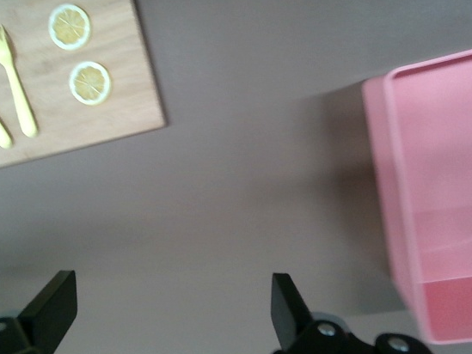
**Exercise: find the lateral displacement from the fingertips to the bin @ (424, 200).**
319 millimetres right

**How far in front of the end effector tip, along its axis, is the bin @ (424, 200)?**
279 millimetres

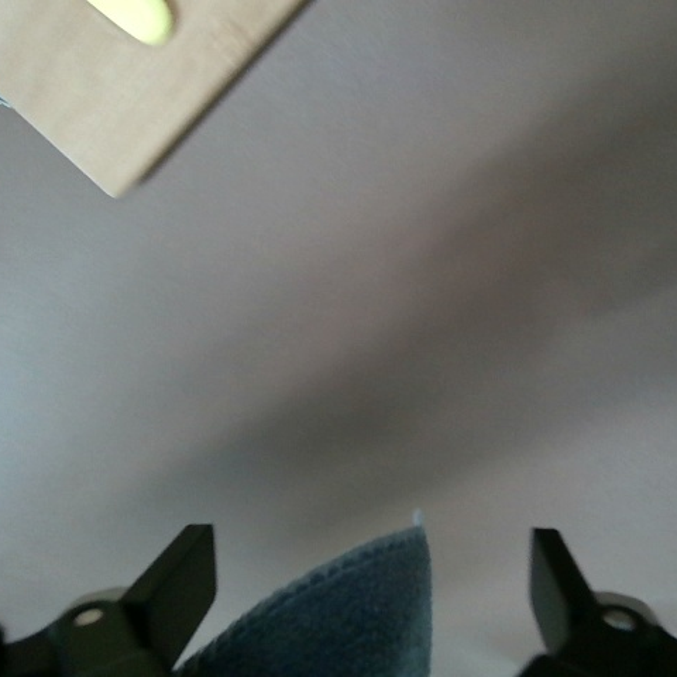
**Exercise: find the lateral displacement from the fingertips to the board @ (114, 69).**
120 millimetres left

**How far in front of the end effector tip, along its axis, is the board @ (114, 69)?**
96 millimetres

